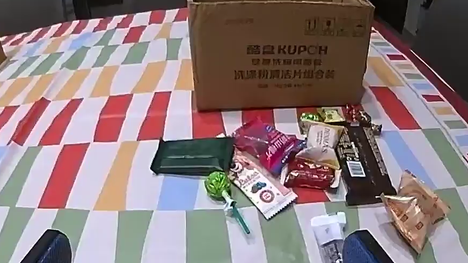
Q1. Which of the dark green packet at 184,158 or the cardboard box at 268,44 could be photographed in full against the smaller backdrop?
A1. The dark green packet.

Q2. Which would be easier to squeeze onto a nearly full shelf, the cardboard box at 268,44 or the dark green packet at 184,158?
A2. The dark green packet.

